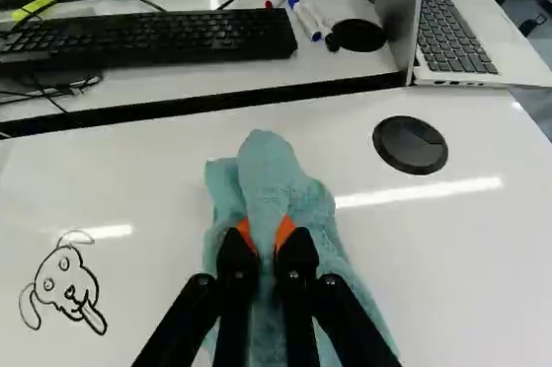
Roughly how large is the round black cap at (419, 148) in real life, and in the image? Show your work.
Actual size ≈ 9.3 cm
Opposite edges: (373, 130), (446, 159)
Size in pixels = √((446 - 373)² + (159 - 130)²) = 79 px
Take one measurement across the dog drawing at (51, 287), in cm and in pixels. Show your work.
Actual size ≈ 7.4 cm
Opposite edges: (22, 291), (97, 281)
Size in pixels = √((97 - 22)² + (291 - 281)²) = 76 px
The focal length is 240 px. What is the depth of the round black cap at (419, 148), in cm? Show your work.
Depth = focal length · actual size / size in pixels = 240 · 9.3 / 79 = 28.3 cm
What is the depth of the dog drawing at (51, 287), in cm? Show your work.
Depth = focal length · actual size / size in pixels = 240 · 7.4 / 76 = 23.4 cm
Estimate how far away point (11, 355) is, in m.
0.197
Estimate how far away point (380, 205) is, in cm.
26.1
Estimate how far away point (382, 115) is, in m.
0.318
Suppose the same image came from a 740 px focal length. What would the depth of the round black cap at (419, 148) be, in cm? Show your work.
Depth = focal length · actual size / size in pixels = 740 · 9.3 / 79 = 87.1 cm
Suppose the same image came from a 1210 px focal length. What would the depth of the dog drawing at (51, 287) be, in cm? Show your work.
Depth = focal length · actual size / size in pixels = 1210 · 7.4 / 76 = 117.8 cm
